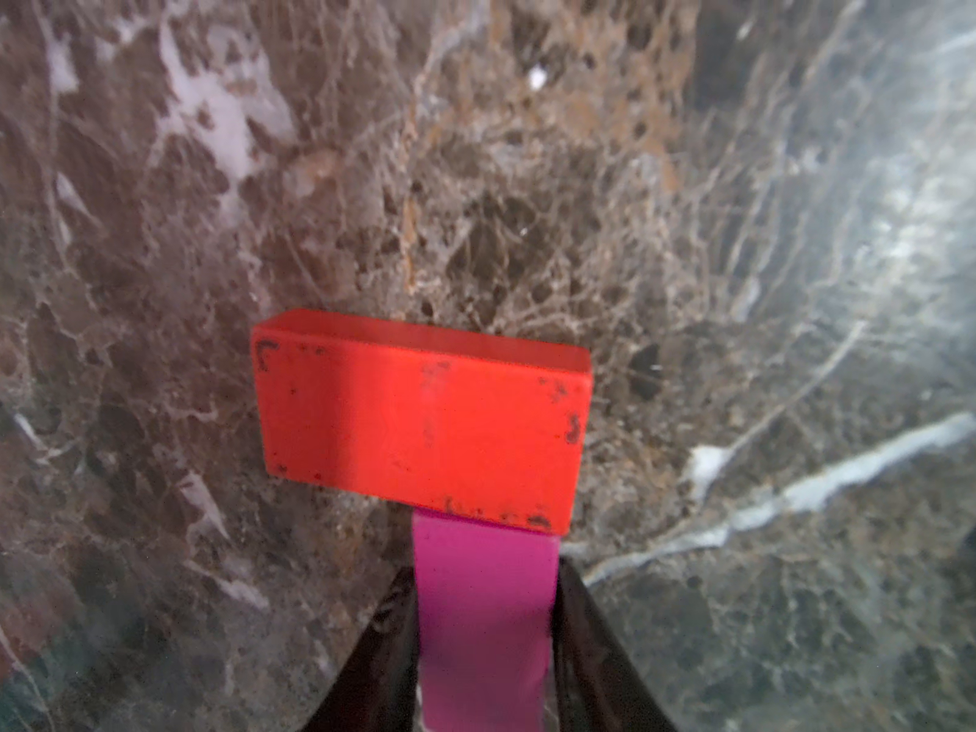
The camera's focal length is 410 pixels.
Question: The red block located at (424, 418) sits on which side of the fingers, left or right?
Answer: Left.

